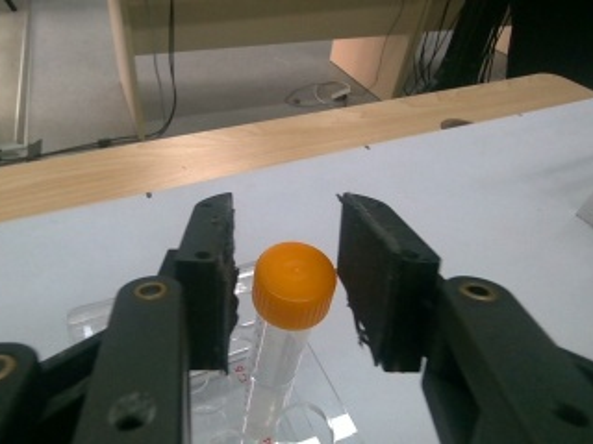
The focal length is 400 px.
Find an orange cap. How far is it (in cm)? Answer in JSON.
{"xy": [293, 283], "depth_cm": 9.3}
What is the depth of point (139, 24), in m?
1.30
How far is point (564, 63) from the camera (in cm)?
112.0
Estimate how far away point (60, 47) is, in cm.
226.2
